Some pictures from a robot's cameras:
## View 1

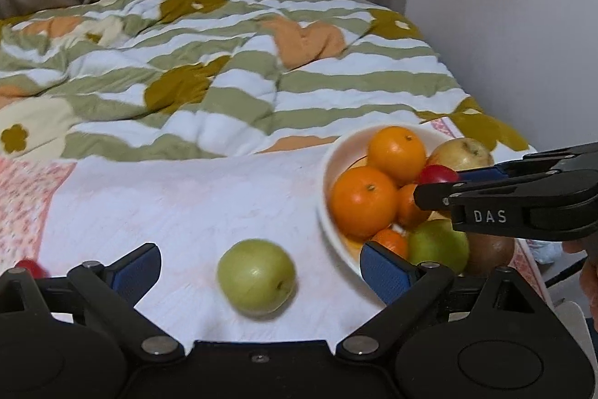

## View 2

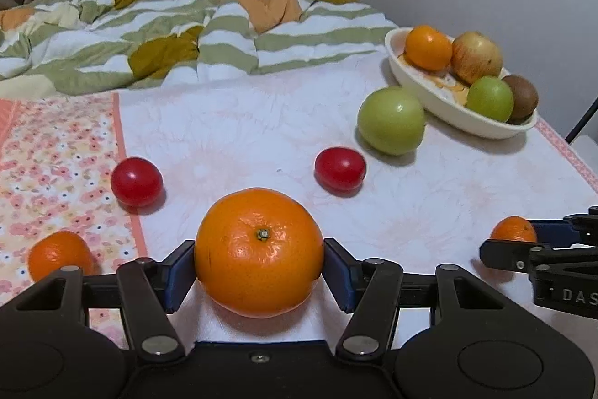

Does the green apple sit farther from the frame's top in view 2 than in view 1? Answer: no
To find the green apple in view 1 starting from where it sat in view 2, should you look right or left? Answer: left
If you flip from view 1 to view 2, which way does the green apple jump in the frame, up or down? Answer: up
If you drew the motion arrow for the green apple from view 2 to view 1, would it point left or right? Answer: left
